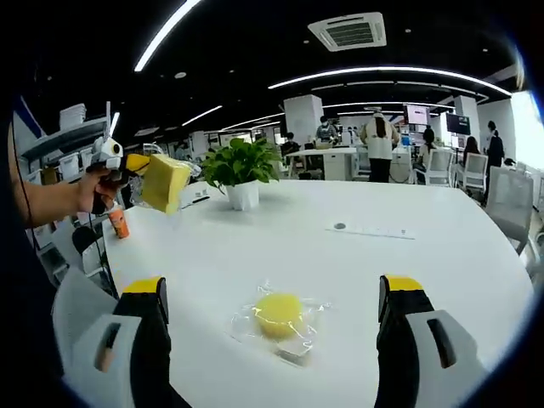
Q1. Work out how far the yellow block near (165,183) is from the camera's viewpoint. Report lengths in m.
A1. 0.241 metres

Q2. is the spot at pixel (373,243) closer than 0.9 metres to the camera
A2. Yes

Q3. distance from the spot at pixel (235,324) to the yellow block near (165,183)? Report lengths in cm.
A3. 27.1 centimetres

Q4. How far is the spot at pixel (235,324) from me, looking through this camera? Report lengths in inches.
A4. 10.4 inches

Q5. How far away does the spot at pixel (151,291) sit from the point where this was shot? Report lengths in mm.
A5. 75 millimetres

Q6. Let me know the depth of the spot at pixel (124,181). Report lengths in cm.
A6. 26.2 centimetres

